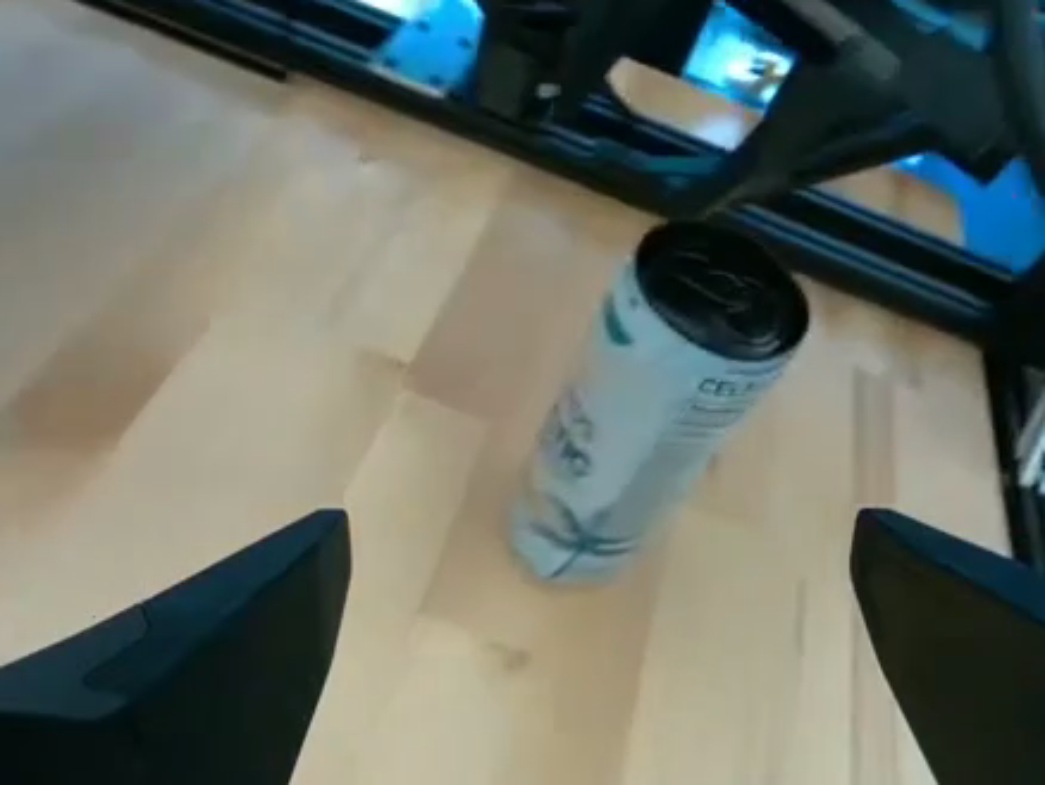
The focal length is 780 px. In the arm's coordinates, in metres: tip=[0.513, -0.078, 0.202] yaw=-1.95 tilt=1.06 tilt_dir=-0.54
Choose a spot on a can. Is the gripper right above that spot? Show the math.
Can: pixel (697, 330)
Spot straight below the gripper: below the image
Gap right in the image ≈ 0.052 m
Gap up in the image ≈ 0.098 m
Image right, in the arm's axes = (cos(yaw), sin(yaw)) = (cos(-1.95), sin(-1.95)) = (-0.370, -0.929)
Image up, in the arm's axes = (-sin(yaw), cos(yaw)) = (0.929, -0.370)
Move = gap right * image right + gap up * image up = 0.052 * (-0.370, -0.929) + 0.098 * (0.929, -0.370) = (0.072, -0.085) m
New position = tip + move = (0.513, -0.078) + (0.072, -0.085) = (0.585, -0.163) m
Distance to move = sqrt(0.072^2 + (-0.085)^2) = 0.111 m
Lined up (within 0.02 m)? 0.111 >= 0.02, so no
